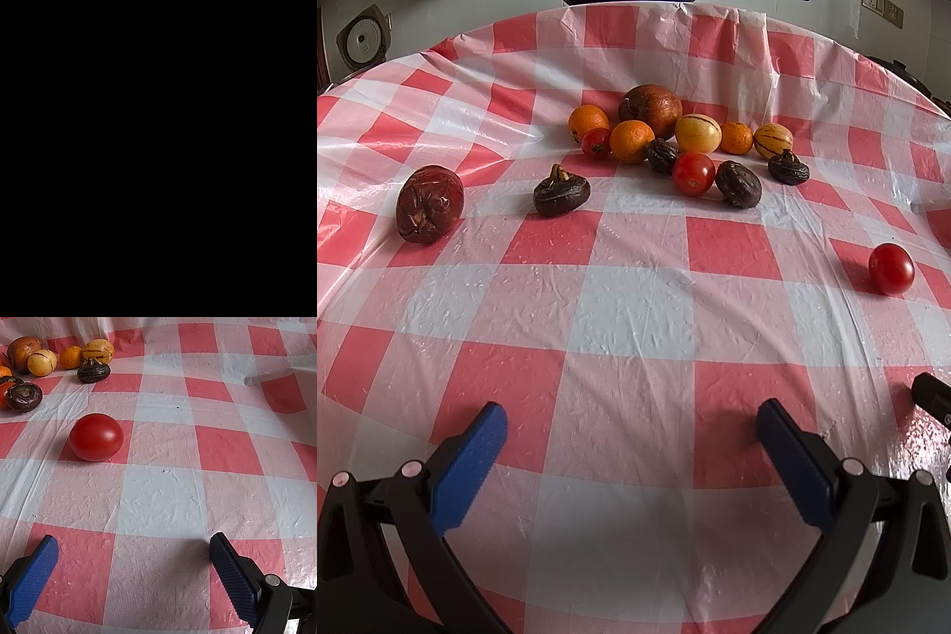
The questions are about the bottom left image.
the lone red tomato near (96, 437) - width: 1.5 in
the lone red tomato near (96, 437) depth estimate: 5.6 in
